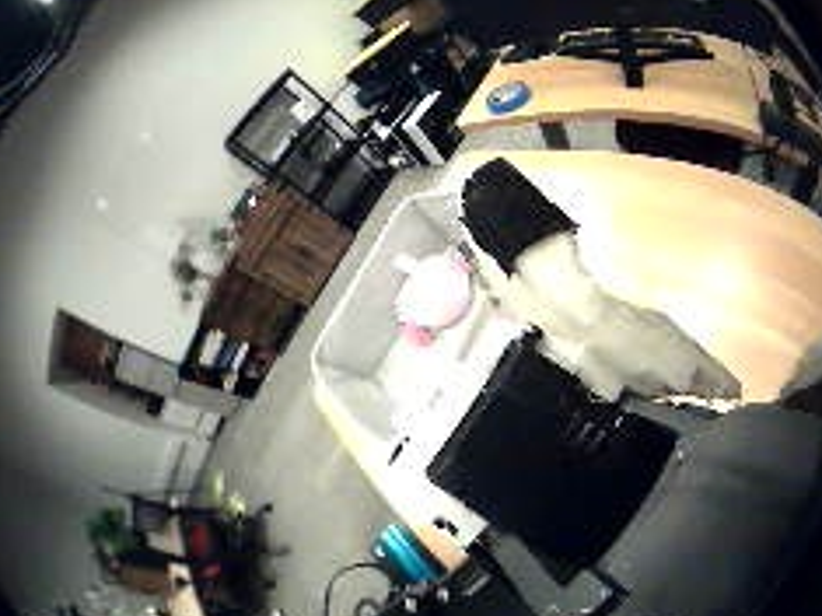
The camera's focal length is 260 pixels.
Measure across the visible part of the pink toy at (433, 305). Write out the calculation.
Physical size ≈ 14.7 cm
Endpoints: (433, 257), (433, 341)
Size in pixels = 341 - 257 = 84 px
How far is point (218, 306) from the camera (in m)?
2.03
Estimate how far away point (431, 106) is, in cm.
186.6
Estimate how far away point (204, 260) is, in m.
2.05
